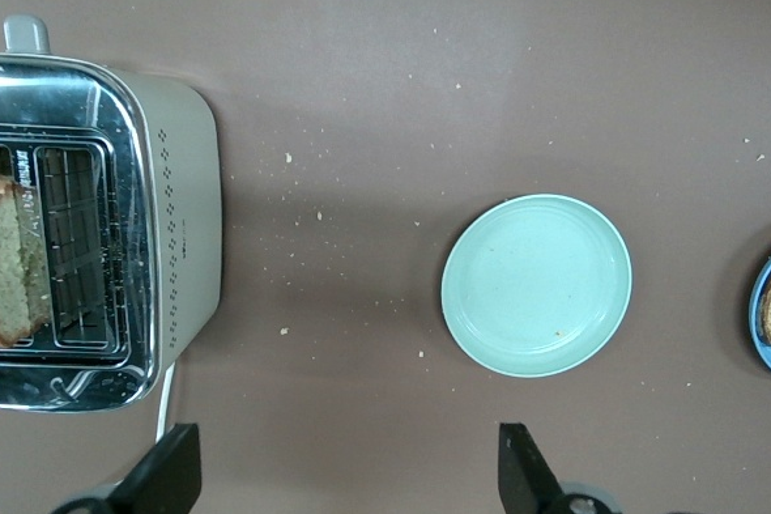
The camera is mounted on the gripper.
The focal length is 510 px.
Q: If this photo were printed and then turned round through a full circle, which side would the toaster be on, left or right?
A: left
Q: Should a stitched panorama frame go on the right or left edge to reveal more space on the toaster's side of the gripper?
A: left
